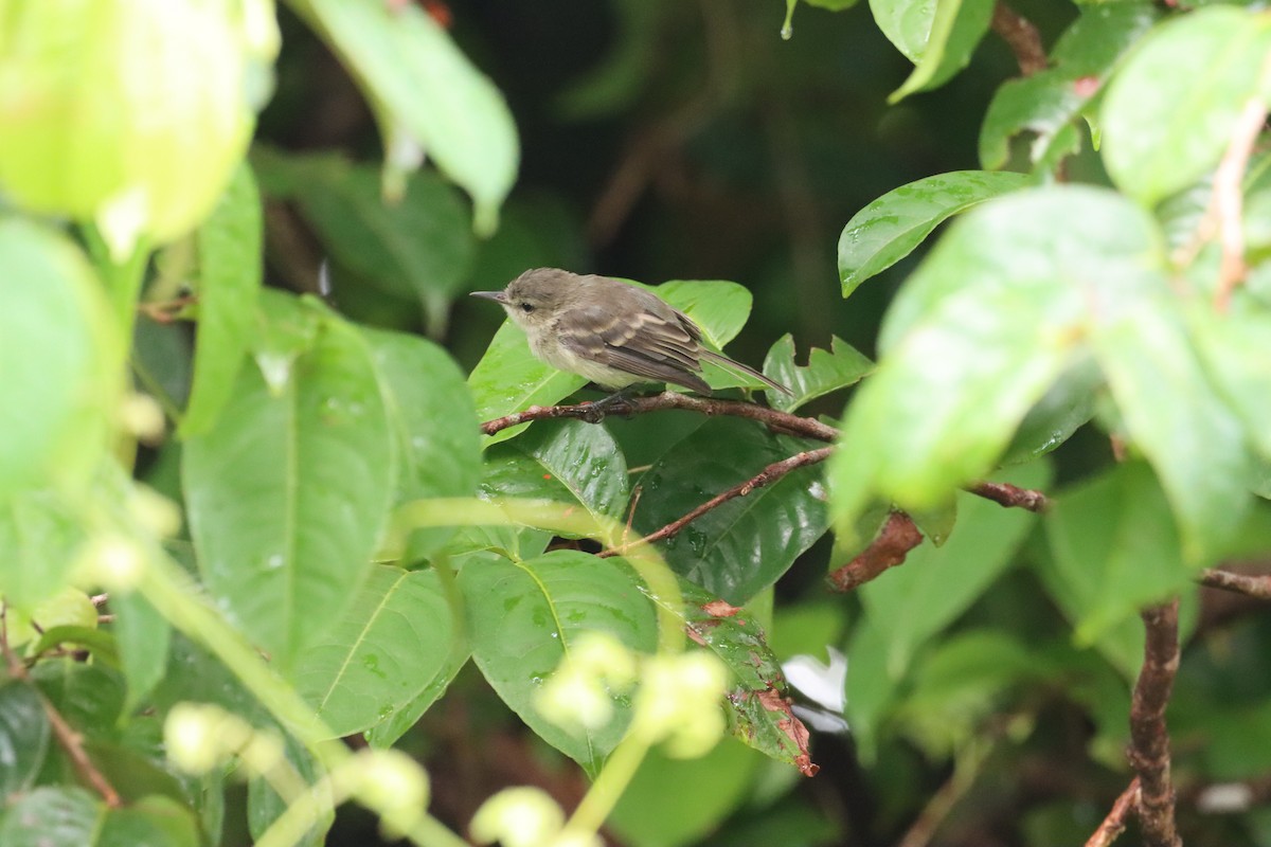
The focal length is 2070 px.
- How wide must the gripper open to fit around the brown branch at x=668, y=401? Reply in plain English.
- Side to side, the width of the brown branch at x=668, y=401 is about 0.5 cm.
- Tell me how wide the green leaf at x=293, y=492 is. Reply in plain English.
- The green leaf at x=293, y=492 has a width of 5.3 cm.
- i need the depth for the bare stick at x=729, y=496
Reply in plain English.
- Seen from the camera, the bare stick at x=729, y=496 lies at a depth of 70.5 cm.
- Can you see whether the brown branch at x=668, y=401 or the green leaf at x=293, y=492 is farther from the camera? Reply in plain English.
- Between the brown branch at x=668, y=401 and the green leaf at x=293, y=492, the one lying at greater depth is the brown branch.
- how far away is the bare stick at x=729, y=496 from the brown branch at x=668, y=401
Reply in plain English.
- Going straight from the brown branch at x=668, y=401 to the bare stick at x=729, y=496 covers 6.3 cm.
